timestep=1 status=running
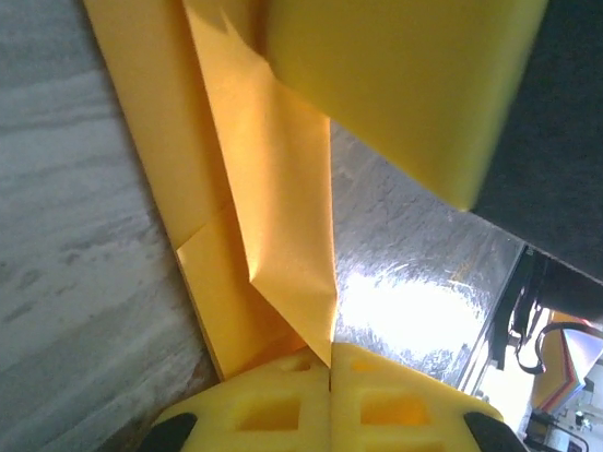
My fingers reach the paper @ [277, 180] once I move 0.9 cm to the left, 4.4 cm up and 0.1 cm back.
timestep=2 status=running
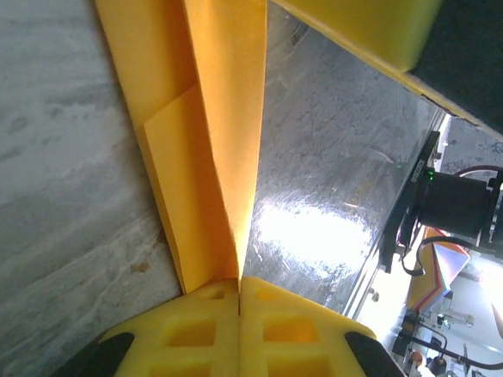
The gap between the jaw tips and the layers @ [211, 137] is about 4.8 cm.
